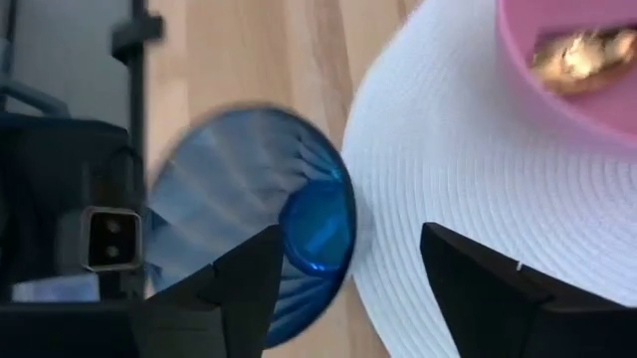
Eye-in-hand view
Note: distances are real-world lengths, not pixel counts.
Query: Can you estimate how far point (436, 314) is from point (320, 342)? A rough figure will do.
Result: 8 centimeters
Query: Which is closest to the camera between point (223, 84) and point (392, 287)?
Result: Point (392, 287)
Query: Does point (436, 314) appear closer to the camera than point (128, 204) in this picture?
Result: Yes
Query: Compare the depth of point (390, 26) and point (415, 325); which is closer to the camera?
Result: Point (415, 325)
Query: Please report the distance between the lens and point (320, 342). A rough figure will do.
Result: 21 centimeters
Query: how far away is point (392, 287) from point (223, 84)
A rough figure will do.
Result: 20 centimeters
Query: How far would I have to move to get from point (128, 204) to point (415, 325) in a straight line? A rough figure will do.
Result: 24 centimeters
